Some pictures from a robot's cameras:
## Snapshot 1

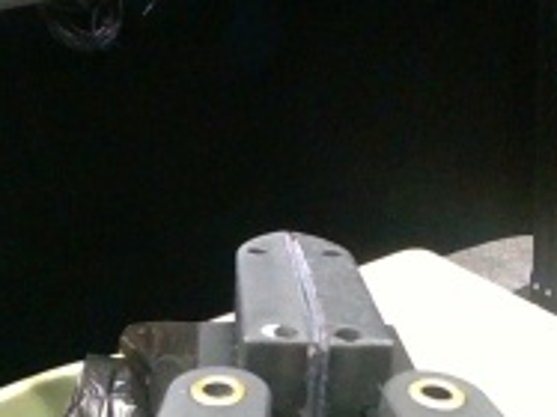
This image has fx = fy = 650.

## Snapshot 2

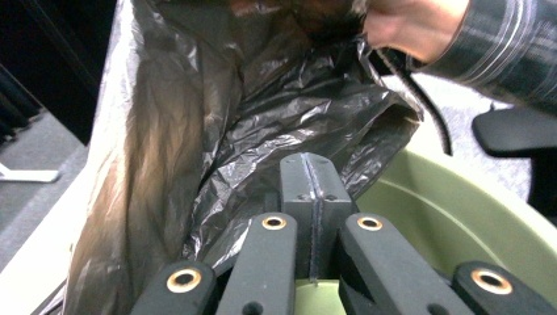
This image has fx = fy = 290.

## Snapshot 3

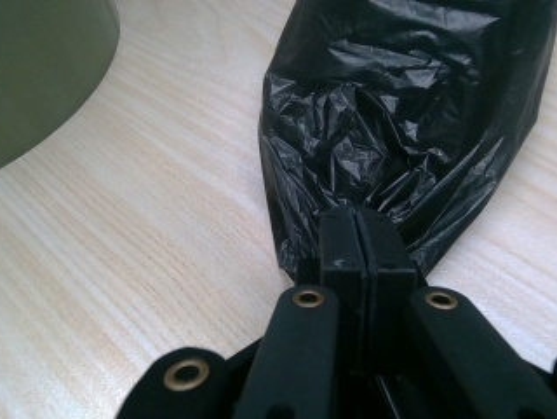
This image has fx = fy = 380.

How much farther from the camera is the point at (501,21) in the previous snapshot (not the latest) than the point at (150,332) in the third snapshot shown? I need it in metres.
0.09 meters
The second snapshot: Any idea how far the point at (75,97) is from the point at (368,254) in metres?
1.69 meters
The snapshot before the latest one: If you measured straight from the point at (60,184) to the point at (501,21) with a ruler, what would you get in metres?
1.93 meters
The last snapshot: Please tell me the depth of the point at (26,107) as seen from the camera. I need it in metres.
0.14 meters
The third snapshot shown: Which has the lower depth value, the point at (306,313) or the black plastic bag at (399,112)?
The point at (306,313)
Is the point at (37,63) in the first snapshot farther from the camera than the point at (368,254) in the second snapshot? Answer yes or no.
Yes
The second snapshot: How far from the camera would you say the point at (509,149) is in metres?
0.38 meters
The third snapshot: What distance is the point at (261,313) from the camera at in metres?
0.11 meters
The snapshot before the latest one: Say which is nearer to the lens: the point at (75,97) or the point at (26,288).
The point at (26,288)
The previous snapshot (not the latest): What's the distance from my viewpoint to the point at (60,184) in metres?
1.55 meters
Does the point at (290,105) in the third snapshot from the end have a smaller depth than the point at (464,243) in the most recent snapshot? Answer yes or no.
No
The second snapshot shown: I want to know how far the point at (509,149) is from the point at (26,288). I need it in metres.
0.66 meters
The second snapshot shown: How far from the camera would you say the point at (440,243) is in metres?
0.16 meters
